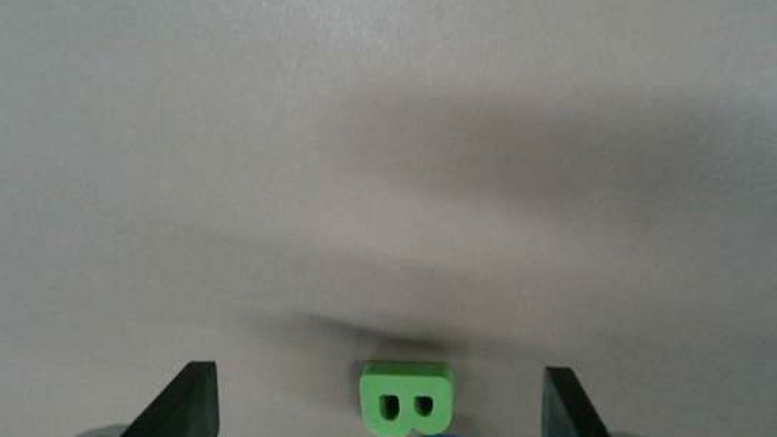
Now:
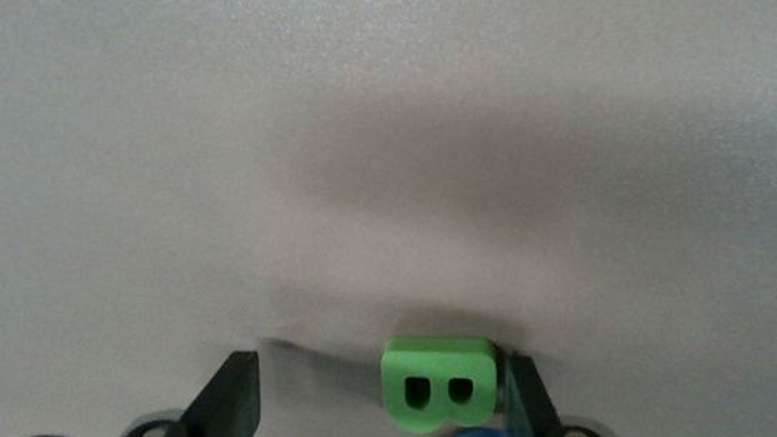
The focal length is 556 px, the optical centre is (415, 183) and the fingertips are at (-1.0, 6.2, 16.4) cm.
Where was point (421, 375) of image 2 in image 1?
[392, 394]
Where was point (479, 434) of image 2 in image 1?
out of view
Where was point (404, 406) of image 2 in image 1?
[379, 417]
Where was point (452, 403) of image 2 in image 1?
[417, 416]
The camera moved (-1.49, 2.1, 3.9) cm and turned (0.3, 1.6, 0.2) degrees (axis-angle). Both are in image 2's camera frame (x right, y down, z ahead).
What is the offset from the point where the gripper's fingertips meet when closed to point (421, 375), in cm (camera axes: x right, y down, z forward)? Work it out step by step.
Same point in image 1: (392, 394)
Lens distortion: small
With the camera's turn undone = (392, 394) rotated by (-0.3, -1.6, -0.2) degrees = (377, 398)
Parallax in x = 377 - 421 = -44 px
Pixels from centre = 377 - 415 = -38 px
Depth = (focal length * move right - pixels from centre * move ahead) / parallax = (556 * (-1.49) - (-38) * 3.9) / (-44) = (-828.44 - (-148.2)) / (-44) = -680.24 / (-44) = 15.5 cm
Right of the camera = (x - centre x) * depth / focal length = (421 - 415) * 15.5 / 556 = 0.2 cm
Down from the camera = (y - centre y) * depth / focal length = (375 - 183) * 15.5 / 556 = 5.4 cm
From the fingertips = (right, down, depth) - fingertips = (0.2, 5.4, 15.5) - (-1.0, 6.2, 16.4) = (1.2, -0.8, -0.9) cm
Would closing now pinch that exact spot? yes
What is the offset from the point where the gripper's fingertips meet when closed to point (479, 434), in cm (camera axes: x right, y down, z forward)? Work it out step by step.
Same point in image 1: out of view, so can't triangulate
Depth ≈ 15.6 cm
Right of the camera = (x - centre x) * depth / focal length = (479 - 415) * 15.6 / 556 = 1.8 cm
Down from the camera = (y - centre y) * depth / focal length = (434 - 183) * 15.6 / 556 = 7.0 cm
From the fingertips = (right, down, depth) - fingertips = (1.8, 7.0, 15.6) - (-1.0, 6.2, 16.4) = (2.8, 0.8, -0.8) cm
Would closing now pinch that exact spot? maybe
